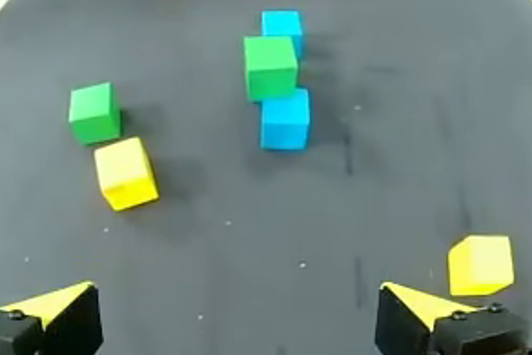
Grasp planning: width of the blue cube seen at [283, 113]? Give it in cm. Reply in plain English.
The width across the blue cube seen at [283, 113] works out to 3.1cm.
What's the green cube seen at [270, 57]'s width? Give it in cm. Reply in plain English.
Side to side, the width of the green cube seen at [270, 57] is about 3.0cm.
Where along the depth axis is the yellow cube seen at [121, 162], counting from the camera? Give it in cm. Reply in plain English.
The range from the camera to the yellow cube seen at [121, 162] is 22.3cm.
